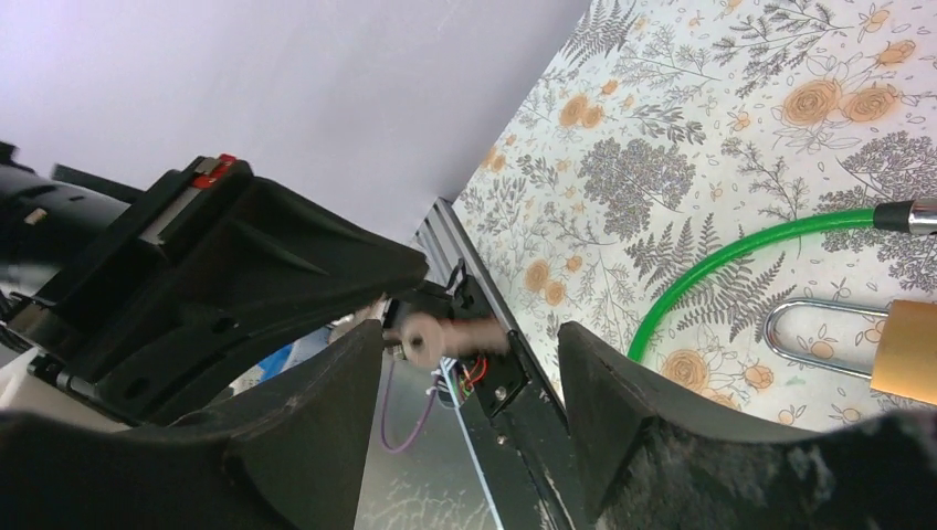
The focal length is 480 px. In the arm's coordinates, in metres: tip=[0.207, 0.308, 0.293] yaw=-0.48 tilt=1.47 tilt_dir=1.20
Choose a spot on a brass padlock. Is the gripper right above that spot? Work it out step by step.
Brass padlock: at (903, 374)
Spot straight below the gripper: (815, 443)
Offset right in the picture ≈ 0.060 m
Offset up in the picture ≈ 0.026 m
Picture right, in the arm's axes = (cos(yaw), sin(yaw)) = (cos(-0.48), sin(-0.48)) = (0.887, -0.462)
Picture up, in the arm's axes = (-sin(yaw), cos(yaw)) = (0.462, 0.887)
Move = offset right × picture right + offset up × picture up = 0.060 × (0.887, -0.462) + 0.026 × (0.462, 0.887) = (0.065, -0.005) m
New position = tip + move = (0.207, 0.308) + (0.065, -0.005) = (0.272, 0.303) m
Length of the move = √(0.065² + (-0.005)²) = 0.065 m
Lined up (within 0.02 m)? 0.065 ≥ 0.02, so no
